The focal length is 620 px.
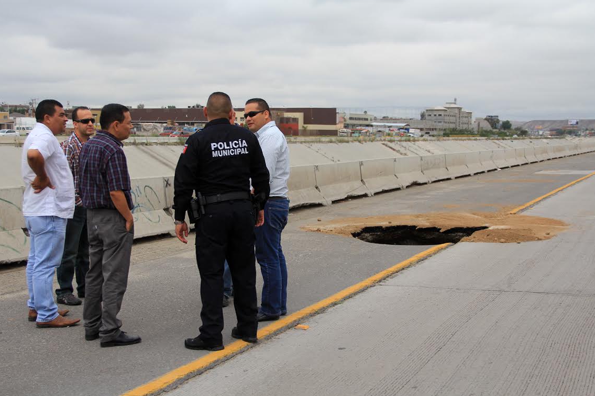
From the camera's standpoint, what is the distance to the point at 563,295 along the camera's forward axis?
6.52 meters

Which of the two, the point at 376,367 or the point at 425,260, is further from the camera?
the point at 425,260

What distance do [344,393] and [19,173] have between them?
1513 cm

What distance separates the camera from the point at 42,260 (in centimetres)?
565

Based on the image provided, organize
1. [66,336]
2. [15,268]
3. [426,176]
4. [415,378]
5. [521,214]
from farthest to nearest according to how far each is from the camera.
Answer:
[426,176] > [521,214] > [15,268] > [66,336] > [415,378]

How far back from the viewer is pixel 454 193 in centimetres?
1770

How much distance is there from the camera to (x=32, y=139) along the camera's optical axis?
5.57 m

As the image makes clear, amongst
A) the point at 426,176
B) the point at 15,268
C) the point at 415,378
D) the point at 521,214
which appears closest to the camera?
the point at 415,378

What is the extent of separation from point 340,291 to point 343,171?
32.4ft

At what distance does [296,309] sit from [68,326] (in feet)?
7.06

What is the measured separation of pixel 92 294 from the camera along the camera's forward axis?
5351mm

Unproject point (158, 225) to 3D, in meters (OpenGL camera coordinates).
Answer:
(-2.32, -0.46, -10.38)

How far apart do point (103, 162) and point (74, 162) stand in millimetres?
1698

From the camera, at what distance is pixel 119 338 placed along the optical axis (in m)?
5.16

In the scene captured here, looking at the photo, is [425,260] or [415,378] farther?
[425,260]

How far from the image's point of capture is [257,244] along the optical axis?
5.78 meters

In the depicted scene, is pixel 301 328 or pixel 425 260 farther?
pixel 425 260

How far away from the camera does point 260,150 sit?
519 cm

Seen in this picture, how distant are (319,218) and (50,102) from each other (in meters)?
7.72

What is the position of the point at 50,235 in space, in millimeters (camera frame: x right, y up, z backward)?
(-2258, -344, -5664)

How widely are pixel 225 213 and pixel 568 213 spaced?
1015 centimetres

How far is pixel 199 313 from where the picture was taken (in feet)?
20.1

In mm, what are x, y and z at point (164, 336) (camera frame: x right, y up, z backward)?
(-1158, -1206, -5394)
